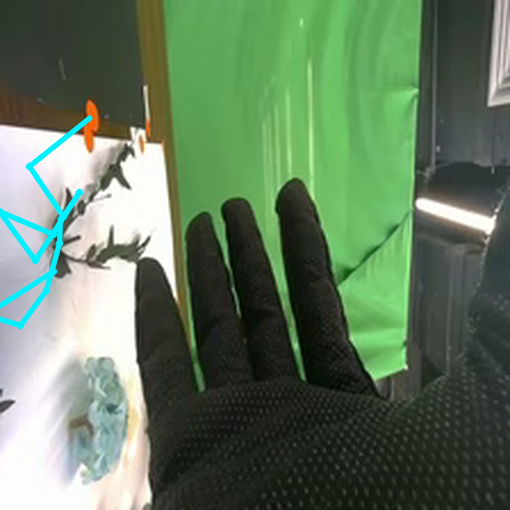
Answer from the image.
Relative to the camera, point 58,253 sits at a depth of 0.163 meters.
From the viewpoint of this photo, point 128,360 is 0.244 meters away.
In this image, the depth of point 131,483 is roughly 0.236 meters.
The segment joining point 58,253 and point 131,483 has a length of 0.141 meters.
